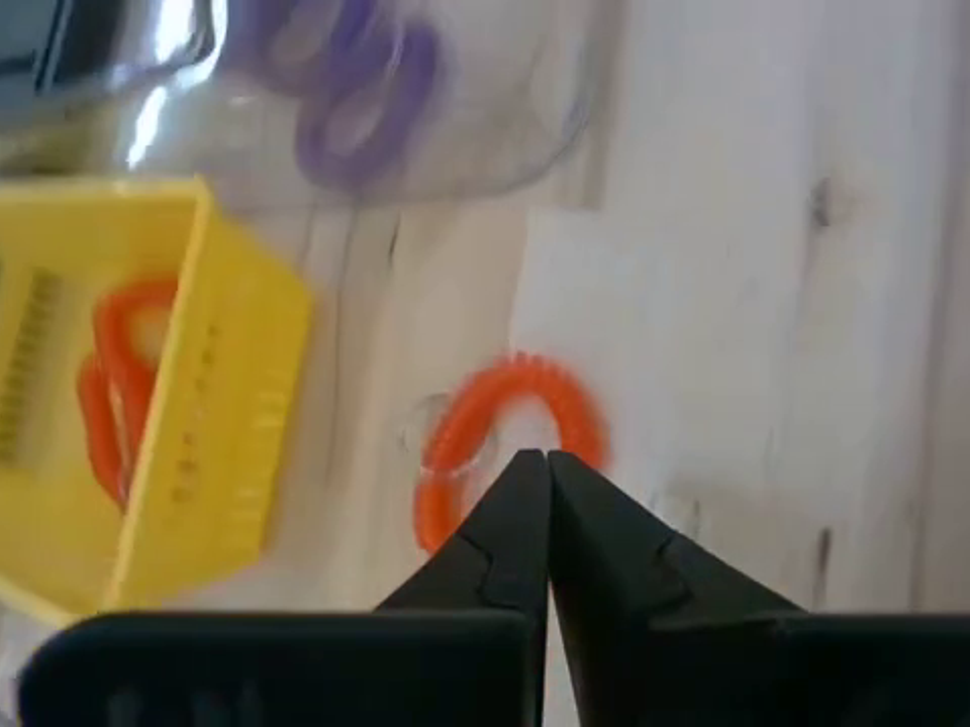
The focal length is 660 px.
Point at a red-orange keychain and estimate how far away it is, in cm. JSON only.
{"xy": [118, 372], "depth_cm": 22.9}
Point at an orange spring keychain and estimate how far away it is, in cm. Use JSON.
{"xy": [528, 374], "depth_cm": 16.7}
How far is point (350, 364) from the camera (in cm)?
20.3
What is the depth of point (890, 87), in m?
0.146
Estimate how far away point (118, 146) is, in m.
0.283
